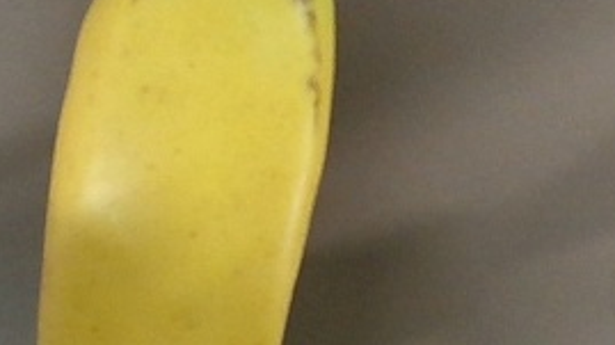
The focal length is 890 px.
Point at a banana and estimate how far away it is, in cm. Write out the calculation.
Pixel: (197, 103)
Endpoints: (48, 202), (301, 252)
Size in the image = √((301 - 48)² + (252 - 202)²) = 258 px
Real size ≈ 3.2 cm
Distance from the camera = focal length · real size / size in the image = 890 · 3.2 / 258 = 11.0 cm
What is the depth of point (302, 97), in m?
0.103
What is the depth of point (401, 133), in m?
0.157
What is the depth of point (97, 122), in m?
0.103
